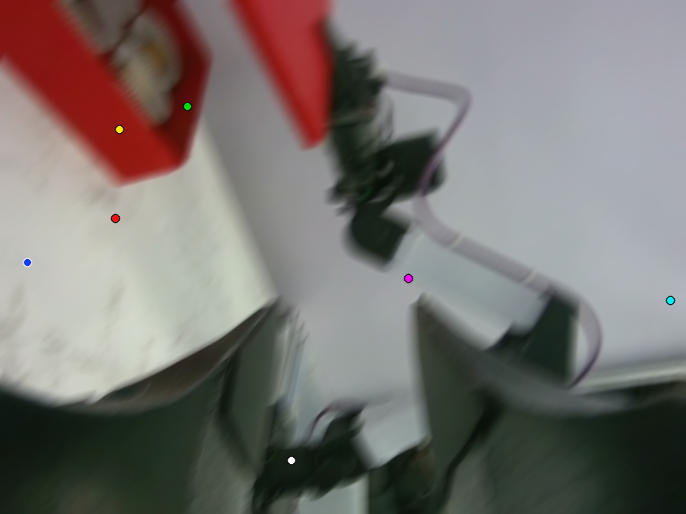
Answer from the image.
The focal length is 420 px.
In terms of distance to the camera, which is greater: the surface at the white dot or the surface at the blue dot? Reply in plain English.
Of the surface at the white dot and the surface at the blue dot, the one with the larger depth is the surface at the white dot.

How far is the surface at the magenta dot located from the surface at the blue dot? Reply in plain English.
The distance of the surface at the magenta dot from the surface at the blue dot is about 60.0 cm.

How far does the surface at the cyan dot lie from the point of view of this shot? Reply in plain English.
The range from the camera to the surface at the cyan dot is 77.5 cm.

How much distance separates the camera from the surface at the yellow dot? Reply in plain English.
Looking through the camera, the surface at the yellow dot is about 34.5 cm away.

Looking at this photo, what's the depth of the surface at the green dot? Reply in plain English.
Relative to the camera, the surface at the green dot sits at a depth of 45.3 cm.

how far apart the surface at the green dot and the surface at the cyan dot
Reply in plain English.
The estimated distance from the surface at the cyan dot to the surface at the green dot is 87.5 cm.

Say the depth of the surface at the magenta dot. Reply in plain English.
The camera is separated from the surface at the magenta dot by 78.2 cm.

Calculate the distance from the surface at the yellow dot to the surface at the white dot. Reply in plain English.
A straight line from the surface at the yellow dot to the surface at the white dot would be 43.5 cm long.

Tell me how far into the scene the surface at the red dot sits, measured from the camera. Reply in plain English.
The estimated depth of the surface at the red dot from the camera is 37.7 cm.

